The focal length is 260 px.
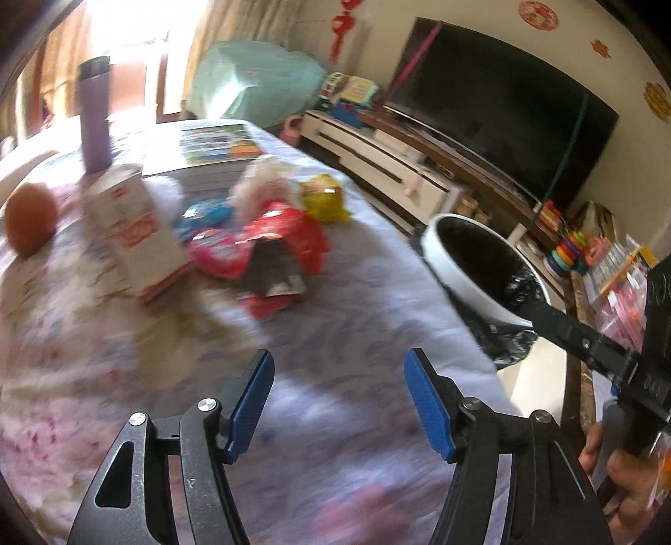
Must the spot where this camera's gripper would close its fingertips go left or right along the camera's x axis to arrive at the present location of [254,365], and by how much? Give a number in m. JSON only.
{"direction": "left", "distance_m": 0.033}

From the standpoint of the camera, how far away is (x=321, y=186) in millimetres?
261

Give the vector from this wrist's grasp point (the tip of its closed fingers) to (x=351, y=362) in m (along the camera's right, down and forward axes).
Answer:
(0.011, 0.020, 0.052)

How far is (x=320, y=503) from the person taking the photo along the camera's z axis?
11.3 cm

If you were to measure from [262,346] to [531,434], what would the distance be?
6.39 inches

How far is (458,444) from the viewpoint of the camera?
61mm

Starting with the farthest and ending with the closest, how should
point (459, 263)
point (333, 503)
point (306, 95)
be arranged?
point (306, 95) → point (459, 263) → point (333, 503)

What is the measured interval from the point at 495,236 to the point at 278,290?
1.198ft

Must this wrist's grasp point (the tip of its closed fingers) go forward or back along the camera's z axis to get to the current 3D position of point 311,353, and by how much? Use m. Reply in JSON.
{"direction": "forward", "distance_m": 0.048}

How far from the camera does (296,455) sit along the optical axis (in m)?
0.131

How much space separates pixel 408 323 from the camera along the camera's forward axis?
0.217m

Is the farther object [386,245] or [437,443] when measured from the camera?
[386,245]

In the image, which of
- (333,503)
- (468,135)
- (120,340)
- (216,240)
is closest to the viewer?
(333,503)

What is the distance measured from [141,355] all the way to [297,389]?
11.4cm

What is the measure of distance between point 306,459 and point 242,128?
0.481 m

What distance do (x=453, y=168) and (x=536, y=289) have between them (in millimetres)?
963

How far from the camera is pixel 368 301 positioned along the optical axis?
223 millimetres

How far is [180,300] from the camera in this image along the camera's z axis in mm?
174

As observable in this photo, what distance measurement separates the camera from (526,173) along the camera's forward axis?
921 mm

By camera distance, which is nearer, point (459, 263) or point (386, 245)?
point (386, 245)

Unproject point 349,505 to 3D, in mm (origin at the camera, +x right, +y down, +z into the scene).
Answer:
(8, 133, 115)

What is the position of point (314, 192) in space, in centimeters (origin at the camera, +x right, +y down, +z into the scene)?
(-2.3, -9.7, 25.6)

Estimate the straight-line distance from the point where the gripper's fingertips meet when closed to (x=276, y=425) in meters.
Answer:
0.063

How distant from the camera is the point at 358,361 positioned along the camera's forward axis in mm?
185

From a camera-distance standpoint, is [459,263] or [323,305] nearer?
[323,305]

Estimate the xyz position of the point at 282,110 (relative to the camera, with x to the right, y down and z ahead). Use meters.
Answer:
(-0.373, -1.189, 1.436)

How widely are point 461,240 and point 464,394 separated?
27.4 cm
